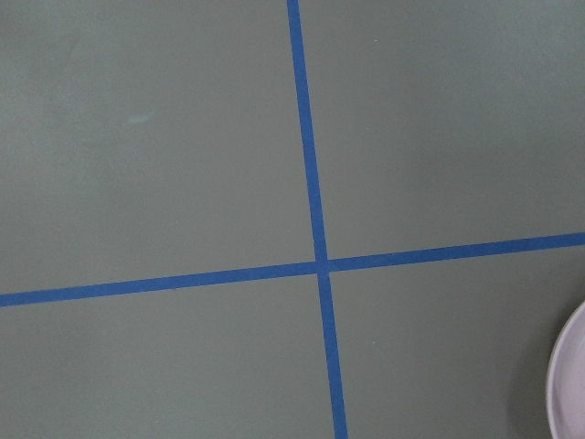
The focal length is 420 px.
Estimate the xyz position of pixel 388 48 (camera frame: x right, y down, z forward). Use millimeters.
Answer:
(81, -148, 362)

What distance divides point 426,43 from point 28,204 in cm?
36.6

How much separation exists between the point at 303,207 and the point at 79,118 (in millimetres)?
209

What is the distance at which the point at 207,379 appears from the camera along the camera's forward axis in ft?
1.125

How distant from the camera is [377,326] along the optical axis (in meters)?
0.341

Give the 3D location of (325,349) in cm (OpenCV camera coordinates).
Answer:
(2.7, 10.3, 34.1)

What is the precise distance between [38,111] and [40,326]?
0.606 ft

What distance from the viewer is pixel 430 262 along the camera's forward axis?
0.344 meters

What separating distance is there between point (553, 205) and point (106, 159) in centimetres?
37.4

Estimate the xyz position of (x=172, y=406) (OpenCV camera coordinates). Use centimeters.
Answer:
(-9.7, 14.9, 34.2)

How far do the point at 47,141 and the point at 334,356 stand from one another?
30.5 cm

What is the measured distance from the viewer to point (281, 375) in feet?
1.118

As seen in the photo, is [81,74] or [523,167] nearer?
[523,167]

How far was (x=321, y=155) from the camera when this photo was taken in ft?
1.168

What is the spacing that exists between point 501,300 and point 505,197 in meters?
0.084

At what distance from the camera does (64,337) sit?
1.151ft

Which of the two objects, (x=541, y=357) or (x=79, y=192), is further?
(x=79, y=192)

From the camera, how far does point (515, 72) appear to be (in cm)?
35.5

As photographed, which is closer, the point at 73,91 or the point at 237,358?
the point at 237,358

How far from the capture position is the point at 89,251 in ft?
1.170

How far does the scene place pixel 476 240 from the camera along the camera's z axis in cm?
34.4
